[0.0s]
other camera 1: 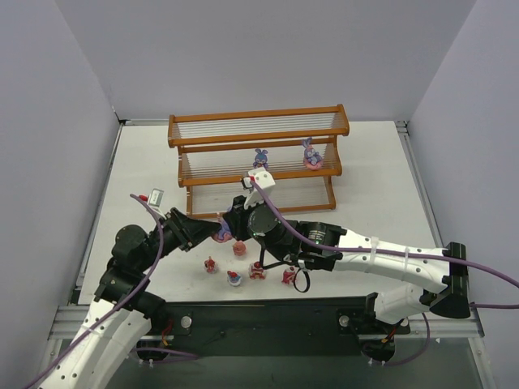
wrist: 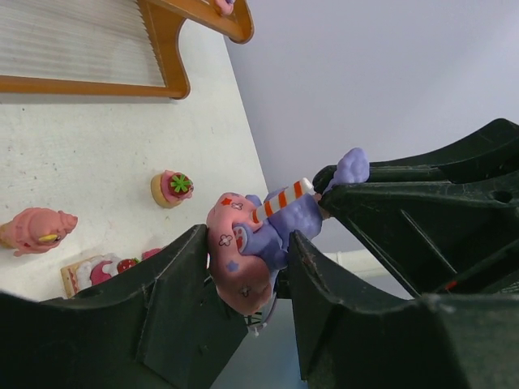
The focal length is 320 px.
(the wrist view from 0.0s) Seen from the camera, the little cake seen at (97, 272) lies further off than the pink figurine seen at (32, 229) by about 6.3 cm.
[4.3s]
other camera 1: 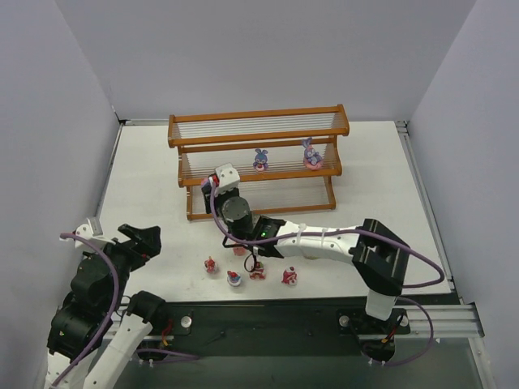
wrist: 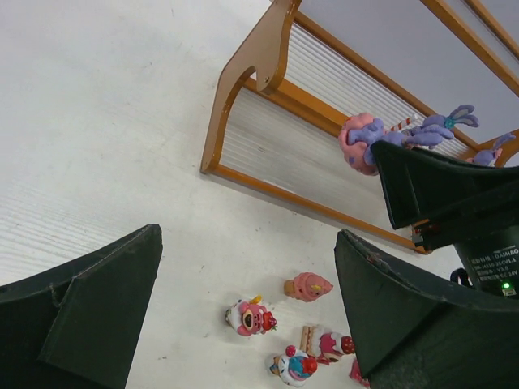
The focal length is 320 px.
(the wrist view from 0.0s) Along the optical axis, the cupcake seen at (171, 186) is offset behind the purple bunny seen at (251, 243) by 30.4 cm.
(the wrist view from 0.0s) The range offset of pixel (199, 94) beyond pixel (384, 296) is 56.6 cm.
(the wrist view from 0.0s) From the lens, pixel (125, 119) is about 43.4 cm away.
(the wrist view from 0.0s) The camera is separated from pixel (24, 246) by 24.9 cm.
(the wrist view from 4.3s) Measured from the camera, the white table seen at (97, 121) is 37.5 cm away.
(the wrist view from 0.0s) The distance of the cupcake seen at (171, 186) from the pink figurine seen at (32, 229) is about 20.5 cm.
